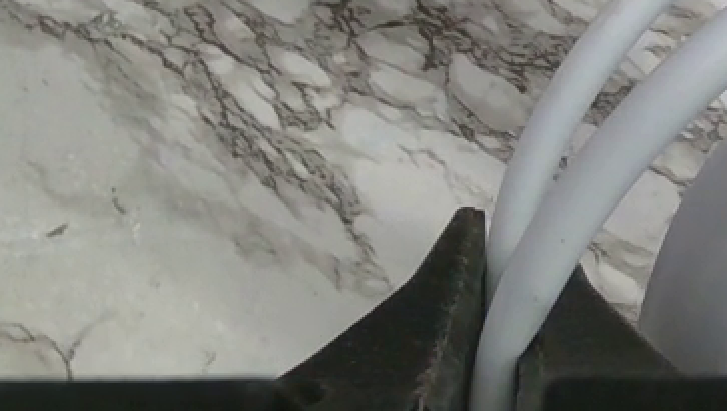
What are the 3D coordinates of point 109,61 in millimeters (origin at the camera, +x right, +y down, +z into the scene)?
(-88, -52, 329)

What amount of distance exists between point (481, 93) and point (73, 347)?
0.173 m

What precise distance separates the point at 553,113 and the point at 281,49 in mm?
243

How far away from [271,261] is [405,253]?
4.9 centimetres

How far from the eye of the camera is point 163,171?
32.3 centimetres

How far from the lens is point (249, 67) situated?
339mm

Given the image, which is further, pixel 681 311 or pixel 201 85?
pixel 201 85

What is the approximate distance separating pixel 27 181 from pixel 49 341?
2.09 inches

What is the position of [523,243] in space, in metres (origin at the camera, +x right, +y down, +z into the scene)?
(0.017, 0.004, 0.093)

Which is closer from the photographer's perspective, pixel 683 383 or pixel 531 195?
pixel 683 383

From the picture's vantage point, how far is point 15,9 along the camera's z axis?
327 millimetres

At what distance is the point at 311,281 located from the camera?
12.73 inches

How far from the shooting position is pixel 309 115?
0.339 metres

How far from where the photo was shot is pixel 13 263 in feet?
1.007

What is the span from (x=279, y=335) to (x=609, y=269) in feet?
0.435

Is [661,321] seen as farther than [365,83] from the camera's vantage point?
No

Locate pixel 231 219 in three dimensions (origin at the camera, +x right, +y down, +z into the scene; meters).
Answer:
(-0.044, 0.004, 0.323)

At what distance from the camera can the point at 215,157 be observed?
328 millimetres

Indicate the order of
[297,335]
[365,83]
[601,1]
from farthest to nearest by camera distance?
[601,1], [365,83], [297,335]

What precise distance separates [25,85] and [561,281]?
271 mm

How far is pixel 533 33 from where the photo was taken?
37.0 centimetres

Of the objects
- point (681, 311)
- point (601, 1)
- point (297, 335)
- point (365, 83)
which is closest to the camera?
point (681, 311)

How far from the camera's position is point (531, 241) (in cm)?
9.1
